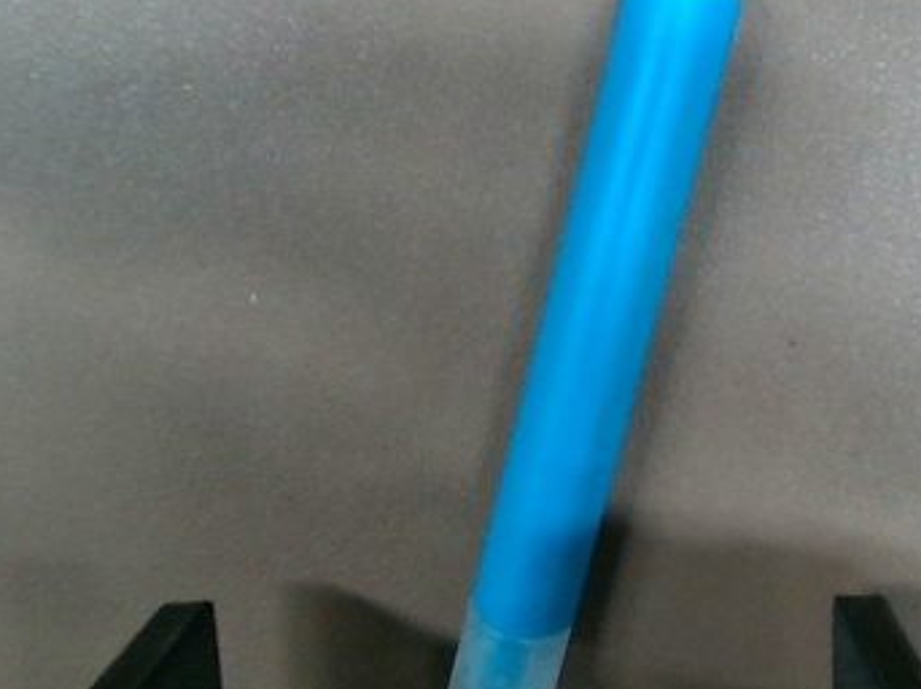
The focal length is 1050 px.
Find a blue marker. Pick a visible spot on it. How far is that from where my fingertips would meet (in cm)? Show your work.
Where the fingertips would meet: pixel (527, 617), depth ~ 16.4 cm
Blue marker: pixel (671, 52), depth ~ 13.3 cm
Forward = object depth - fingertip depth = 13.3 - 16.4 = -3.1 cm
Right of the fingertips ~ 2.0 cm
Down from the fingertips ~ -8.4 cm
Straight-line distance = sqrt(forward**2 + right**2 + down**2) = sqrt((-3.1)**2 + 2.0**2 + (-8.4)**2) = 9.2 cm
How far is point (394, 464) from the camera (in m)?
0.15
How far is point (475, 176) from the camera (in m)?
0.15
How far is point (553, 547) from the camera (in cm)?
14.2
